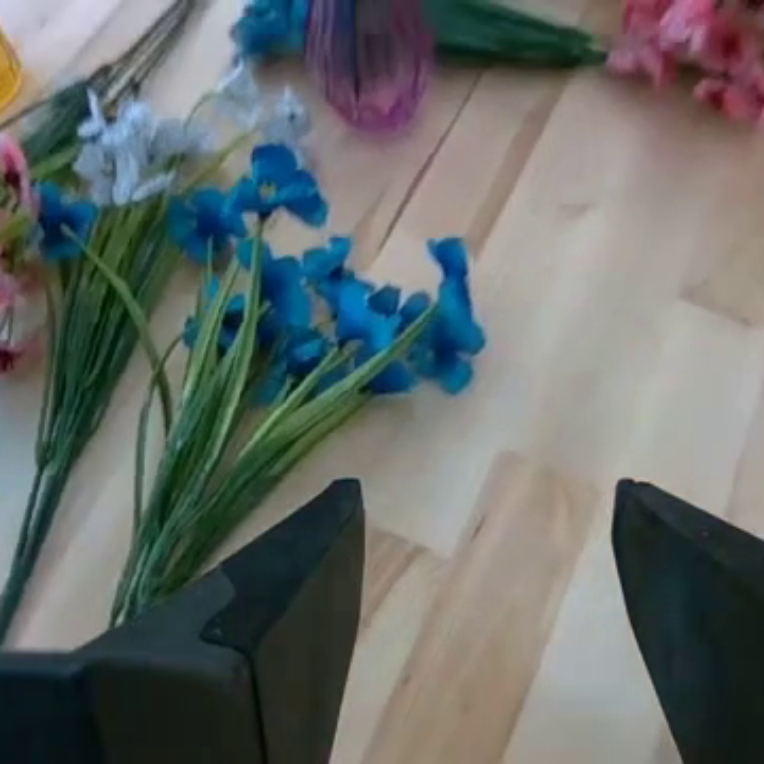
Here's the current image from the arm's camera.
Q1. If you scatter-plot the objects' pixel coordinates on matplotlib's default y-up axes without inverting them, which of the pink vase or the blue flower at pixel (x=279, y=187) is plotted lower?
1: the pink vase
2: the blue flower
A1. 1

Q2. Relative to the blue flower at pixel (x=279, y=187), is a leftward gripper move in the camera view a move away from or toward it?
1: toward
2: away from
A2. 1

